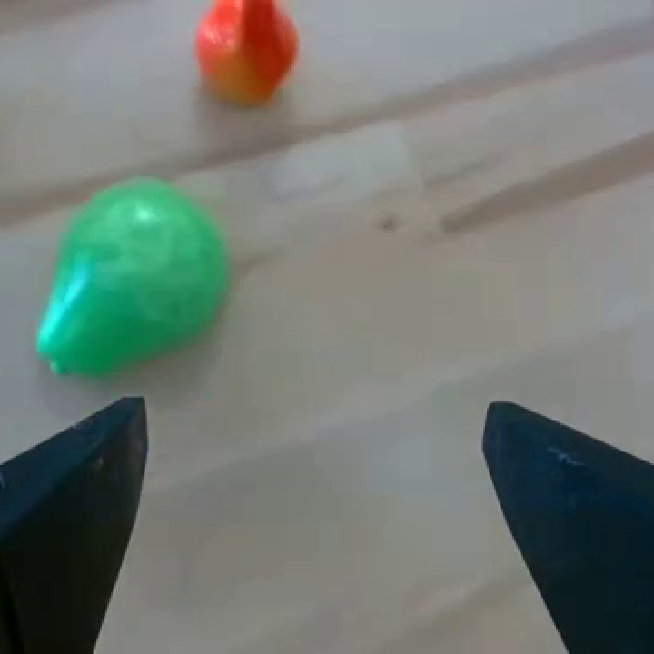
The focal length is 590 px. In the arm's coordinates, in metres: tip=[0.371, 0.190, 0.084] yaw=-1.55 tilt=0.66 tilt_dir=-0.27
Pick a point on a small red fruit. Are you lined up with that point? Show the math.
Small red fruit: at (247, 49)
Going straight down, the gripper lands at: (246, 457)
Gap right in the image ~ -0.008 m
Gap up in the image ~ 0.112 m
Image right, in the arm's axes = (cos(yaw), sin(yaw)) = (cos(-1.55), sin(-1.55)) = (0.021, -1.000)
Image up, in the arm's axes = (-sin(yaw), cos(yaw)) = (1.000, 0.021)
Move = gap right * image right + gap up * image up = -0.008 * (0.021, -1.000) + 0.112 * (1.000, 0.021) = (0.112, 0.010) m
New position = tip + move = (0.371, 0.190) + (0.112, 0.010) = (0.483, 0.200) m
Distance to move = sqrt(0.112**2 + 0.010**2) = 0.112 m
Lined up (within 0.02 m)? 0.112 >= 0.02, so no
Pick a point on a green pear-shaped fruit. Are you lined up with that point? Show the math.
Green pear-shaped fruit: at (133, 278)
Going straight down, the gripper lands at: (246, 457)
Gap right in the image ~ -0.035 m
Gap up in the image ~ 0.046 m
Image right, in the arm's axes = (cos(yaw), sin(yaw)) = (cos(-1.55), sin(-1.55)) = (0.021, -1.000)
Image up, in the arm's axes = (-sin(yaw), cos(yaw)) = (1.000, 0.021)
Move = gap right * image right + gap up * image up = -0.035 * (0.021, -1.000) + 0.046 * (1.000, 0.021) = (0.045, 0.036) m
New position = tip + move = (0.371, 0.190) + (0.045, 0.036) = (0.416, 0.226) m
Distance to move = sqrt(0.045**2 + 0.036**2) = 0.058 m
Lined up (within 0.02 m)? 0.058 >= 0.02, so no
